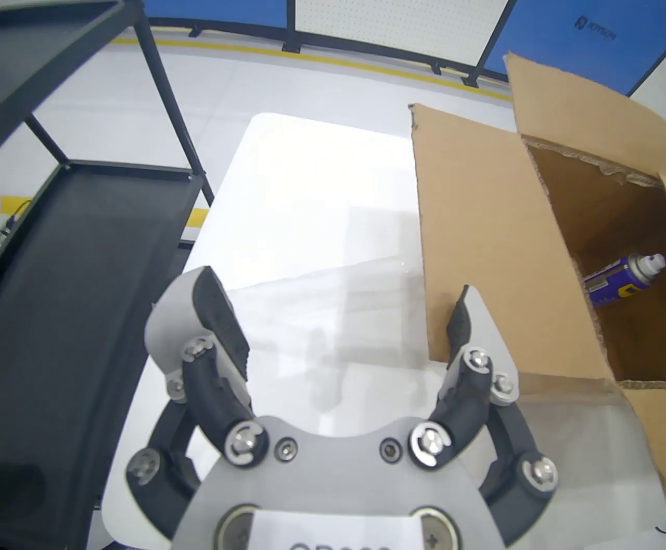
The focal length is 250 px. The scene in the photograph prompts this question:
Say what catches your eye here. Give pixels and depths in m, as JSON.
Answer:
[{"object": "table", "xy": [312, 208], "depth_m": 0.366}]

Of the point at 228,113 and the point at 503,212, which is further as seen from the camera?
the point at 228,113

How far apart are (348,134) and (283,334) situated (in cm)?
37.8

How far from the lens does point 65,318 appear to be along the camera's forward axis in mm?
425

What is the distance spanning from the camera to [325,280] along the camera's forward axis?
12.45 inches

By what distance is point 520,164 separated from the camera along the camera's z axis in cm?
19.8

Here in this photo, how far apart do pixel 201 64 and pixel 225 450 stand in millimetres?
2086

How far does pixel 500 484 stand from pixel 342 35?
2.428 metres

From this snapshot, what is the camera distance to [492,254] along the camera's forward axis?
0.146 m

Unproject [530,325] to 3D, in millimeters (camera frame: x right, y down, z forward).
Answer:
(104, 28, 132)

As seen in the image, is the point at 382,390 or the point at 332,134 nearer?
the point at 382,390

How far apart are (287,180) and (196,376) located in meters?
0.362

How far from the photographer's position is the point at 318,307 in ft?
0.982

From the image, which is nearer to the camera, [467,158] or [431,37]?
[467,158]

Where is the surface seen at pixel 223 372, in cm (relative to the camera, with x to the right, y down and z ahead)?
(-3.6, 3.1, 7.6)

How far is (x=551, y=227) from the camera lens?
0.171 metres

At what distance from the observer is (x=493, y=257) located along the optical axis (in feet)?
0.476

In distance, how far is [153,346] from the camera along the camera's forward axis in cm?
7.6
